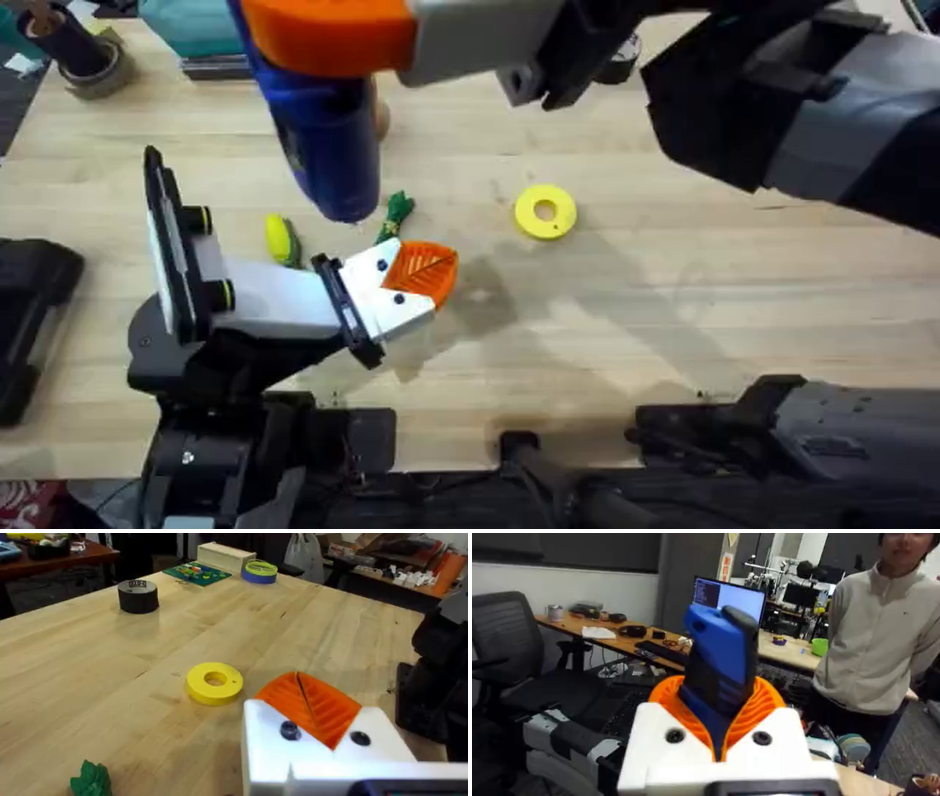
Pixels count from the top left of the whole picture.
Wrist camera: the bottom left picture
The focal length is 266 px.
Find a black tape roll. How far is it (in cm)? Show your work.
Pixel: (136, 596)
Endpoints: (118, 598), (157, 594)
Apparent size = sqrt((157 - 118)^2 + (598 - 594)^2) = 39 px
Real size ≈ 8.3 cm
Distance from the camera = focal length * real size / apparent size = 266 * 8.3 / 39 = 56.6 cm
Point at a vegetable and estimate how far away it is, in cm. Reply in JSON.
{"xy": [91, 778], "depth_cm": 26.1}
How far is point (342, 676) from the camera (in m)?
0.50
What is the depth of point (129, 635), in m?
0.52
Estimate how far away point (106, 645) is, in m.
0.49
